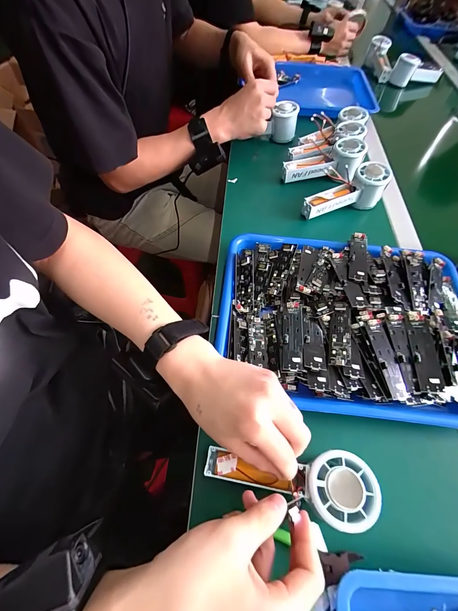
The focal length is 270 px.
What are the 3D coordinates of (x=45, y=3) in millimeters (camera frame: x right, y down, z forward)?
(-230, -379, 336)

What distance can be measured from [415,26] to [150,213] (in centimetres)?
139.8

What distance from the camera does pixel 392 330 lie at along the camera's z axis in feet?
1.06

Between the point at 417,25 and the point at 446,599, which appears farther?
the point at 417,25

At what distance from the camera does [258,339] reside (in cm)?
33.7

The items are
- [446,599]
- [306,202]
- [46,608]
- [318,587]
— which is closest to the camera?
[46,608]

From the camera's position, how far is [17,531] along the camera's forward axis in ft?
0.92

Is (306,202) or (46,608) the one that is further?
(306,202)

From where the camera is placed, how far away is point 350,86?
2.566 feet

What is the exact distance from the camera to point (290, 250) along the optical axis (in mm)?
395

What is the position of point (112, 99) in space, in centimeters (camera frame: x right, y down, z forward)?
(-19.4, -34.1, 44.4)

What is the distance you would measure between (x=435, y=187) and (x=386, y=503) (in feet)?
5.38

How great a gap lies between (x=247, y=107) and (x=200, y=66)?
0.40 metres

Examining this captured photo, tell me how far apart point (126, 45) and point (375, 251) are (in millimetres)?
535

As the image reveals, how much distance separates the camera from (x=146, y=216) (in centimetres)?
68.6

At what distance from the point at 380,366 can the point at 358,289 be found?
103 mm

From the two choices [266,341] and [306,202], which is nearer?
[266,341]

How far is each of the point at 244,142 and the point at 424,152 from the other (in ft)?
4.54

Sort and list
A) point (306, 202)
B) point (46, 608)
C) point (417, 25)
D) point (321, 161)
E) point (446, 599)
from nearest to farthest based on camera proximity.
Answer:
point (46, 608) < point (446, 599) < point (306, 202) < point (321, 161) < point (417, 25)

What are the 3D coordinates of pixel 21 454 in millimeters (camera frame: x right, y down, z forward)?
(-228, 163, 293)

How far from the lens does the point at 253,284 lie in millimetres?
379

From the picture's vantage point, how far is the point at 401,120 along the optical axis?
4.648 ft

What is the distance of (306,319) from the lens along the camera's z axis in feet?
1.12
